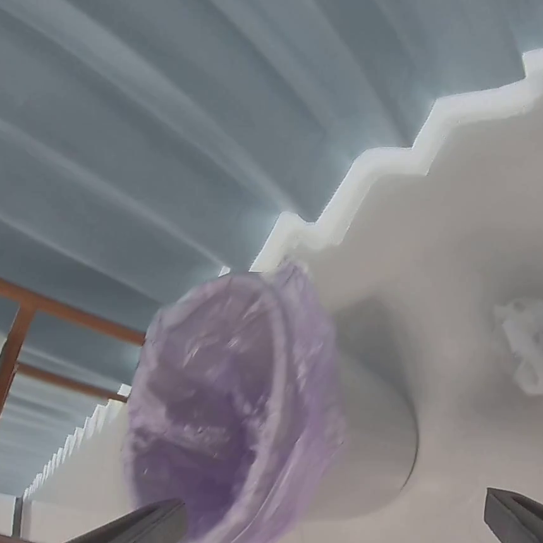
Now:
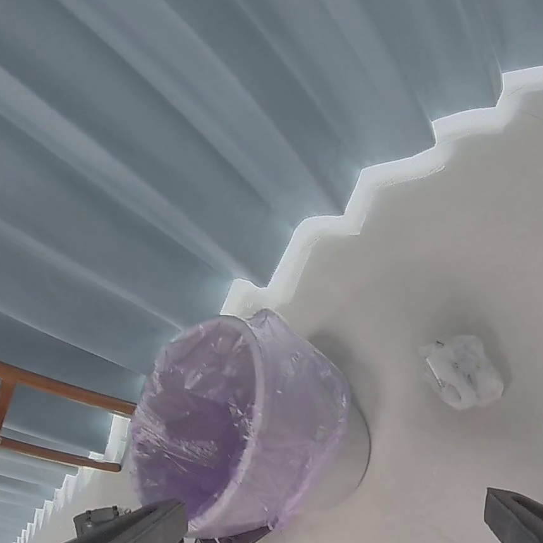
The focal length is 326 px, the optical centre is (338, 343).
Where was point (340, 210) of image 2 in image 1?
[407, 144]
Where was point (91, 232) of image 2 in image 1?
[126, 152]
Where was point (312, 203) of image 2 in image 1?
[376, 132]
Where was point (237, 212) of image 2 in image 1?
[288, 136]
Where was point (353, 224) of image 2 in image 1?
[421, 162]
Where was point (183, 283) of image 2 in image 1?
[224, 213]
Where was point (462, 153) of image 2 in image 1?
out of view
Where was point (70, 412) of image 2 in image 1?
[98, 341]
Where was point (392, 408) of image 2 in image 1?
[445, 378]
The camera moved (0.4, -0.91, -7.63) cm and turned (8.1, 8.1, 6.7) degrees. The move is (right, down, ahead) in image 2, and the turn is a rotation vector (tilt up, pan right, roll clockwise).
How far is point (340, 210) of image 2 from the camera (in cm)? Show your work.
Match in image 1: (407, 144)
Lens distortion: too large to triangulate
Depth by eye: about 66.1 cm
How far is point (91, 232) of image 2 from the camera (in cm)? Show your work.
Match in image 1: (126, 152)
Lens distortion: too large to triangulate
Depth by eye: about 51.0 cm
